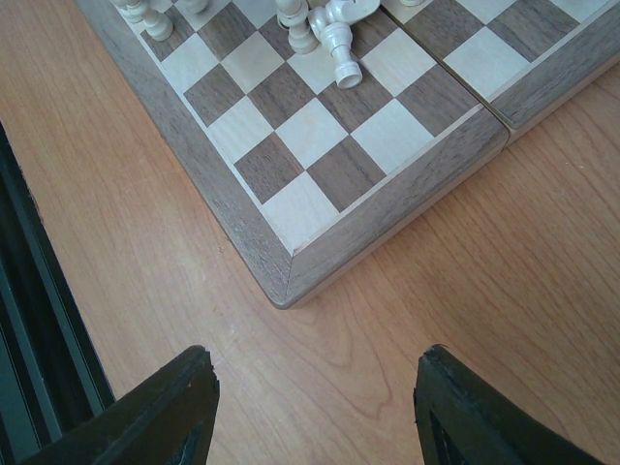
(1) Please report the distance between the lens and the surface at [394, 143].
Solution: about 7.6 inches
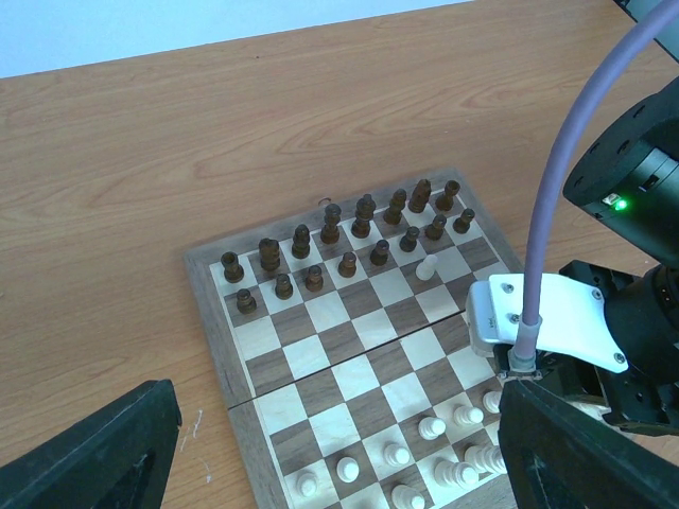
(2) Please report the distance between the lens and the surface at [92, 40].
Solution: about 18.7 inches
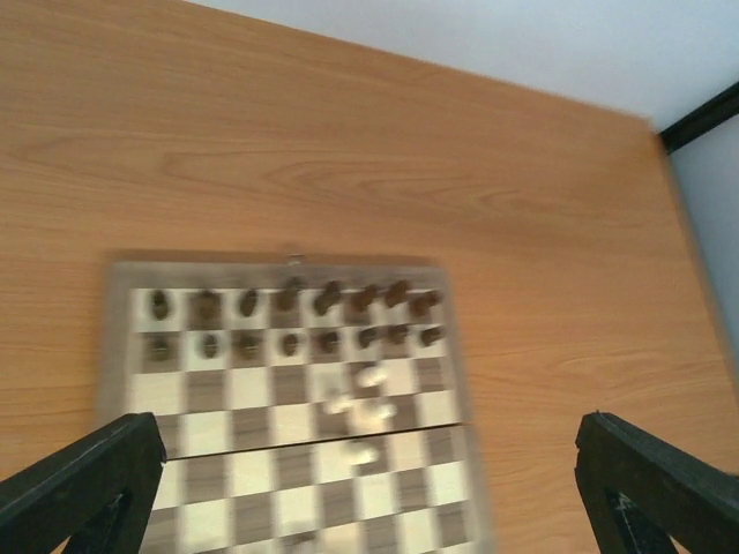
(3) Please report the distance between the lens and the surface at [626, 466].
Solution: about 3.0 inches
